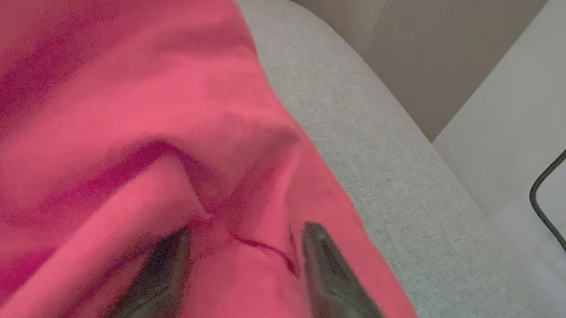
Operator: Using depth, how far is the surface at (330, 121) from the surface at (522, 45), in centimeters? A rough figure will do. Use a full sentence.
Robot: The surface at (330, 121) and the surface at (522, 45) sit about 35 cm from each other.
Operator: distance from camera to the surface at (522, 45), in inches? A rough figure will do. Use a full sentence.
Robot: Seen from the camera, the surface at (522, 45) lies at a depth of 18 in.
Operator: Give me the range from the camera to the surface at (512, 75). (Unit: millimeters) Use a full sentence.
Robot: The surface at (512, 75) appears at a camera distance of 465 mm.
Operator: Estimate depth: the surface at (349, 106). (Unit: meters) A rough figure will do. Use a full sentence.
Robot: The surface at (349, 106) sits 0.25 m from the camera.
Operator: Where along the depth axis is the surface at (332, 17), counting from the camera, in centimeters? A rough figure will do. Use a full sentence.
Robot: From the viewpoint of this photo, the surface at (332, 17) is 40 cm away.
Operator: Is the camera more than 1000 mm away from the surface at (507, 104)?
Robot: No.
